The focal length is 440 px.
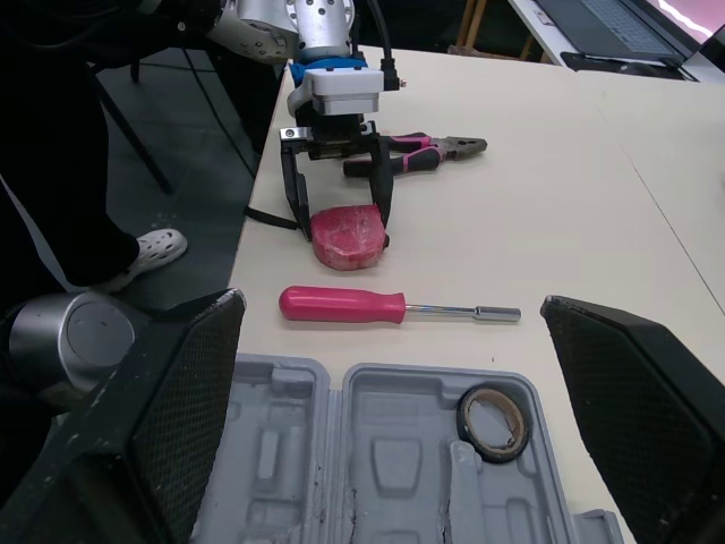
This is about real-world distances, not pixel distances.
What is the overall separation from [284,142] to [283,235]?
0.07 m

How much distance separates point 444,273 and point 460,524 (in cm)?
17.9

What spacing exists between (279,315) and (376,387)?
87 millimetres

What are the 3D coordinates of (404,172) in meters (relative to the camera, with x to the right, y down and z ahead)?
(0.039, -0.098, 0.424)

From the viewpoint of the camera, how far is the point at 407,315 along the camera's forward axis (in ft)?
1.05

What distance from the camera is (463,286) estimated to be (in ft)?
1.12

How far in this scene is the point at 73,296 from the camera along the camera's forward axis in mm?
337

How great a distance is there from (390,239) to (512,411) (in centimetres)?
16.5

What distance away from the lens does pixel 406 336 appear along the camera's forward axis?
30.8 centimetres

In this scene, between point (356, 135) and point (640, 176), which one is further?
point (640, 176)

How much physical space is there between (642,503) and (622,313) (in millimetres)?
32

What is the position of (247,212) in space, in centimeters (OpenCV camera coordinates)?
(-9.8, -5.3, 37.2)

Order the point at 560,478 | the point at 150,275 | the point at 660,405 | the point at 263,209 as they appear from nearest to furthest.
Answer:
1. the point at 660,405
2. the point at 560,478
3. the point at 263,209
4. the point at 150,275

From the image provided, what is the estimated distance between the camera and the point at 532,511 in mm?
234

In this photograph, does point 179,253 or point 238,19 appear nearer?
point 238,19

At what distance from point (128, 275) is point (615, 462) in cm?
117.0

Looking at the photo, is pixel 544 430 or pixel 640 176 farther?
pixel 640 176

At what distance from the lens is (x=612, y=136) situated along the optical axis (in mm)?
507

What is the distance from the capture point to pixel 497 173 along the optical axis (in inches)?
17.24

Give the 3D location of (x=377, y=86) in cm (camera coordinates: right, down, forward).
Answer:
(0.9, -13.0, 30.4)

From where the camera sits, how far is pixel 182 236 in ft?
3.85

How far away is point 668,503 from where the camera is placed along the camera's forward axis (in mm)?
64

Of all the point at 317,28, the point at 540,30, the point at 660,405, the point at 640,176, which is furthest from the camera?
the point at 540,30
